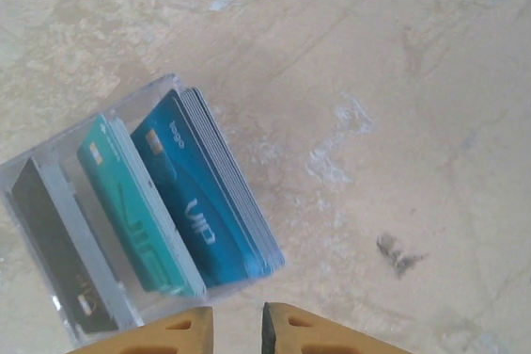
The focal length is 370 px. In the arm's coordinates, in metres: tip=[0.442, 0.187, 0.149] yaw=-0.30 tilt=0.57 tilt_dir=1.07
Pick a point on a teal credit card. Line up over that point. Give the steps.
Teal credit card: pixel (122, 185)
Going straight down, the gripper lands at: (220, 276)
Gap right in the image ≈ -0.046 m
Gap up in the image ≈ 0.042 m
Image right, in the arm's axes = (cos(yaw), sin(yaw)) = (cos(-0.30), sin(-0.30)) = (0.955, -0.296)
Image up, in the arm's axes = (-sin(yaw), cos(yaw)) = (0.296, 0.955)
Move = gap right × image right + gap up × image up = -0.046 × (0.955, -0.296) + 0.042 × (0.296, 0.955) = (-0.031, 0.054) m
Target = tip + move = (0.442, 0.187) + (-0.031, 0.054) = (0.411, 0.241) m
Distance to move = √((-0.031)² + 0.054²) = 0.062 m
Already lined up (within 0.02 m)? 0.062 ≥ 0.02, so no
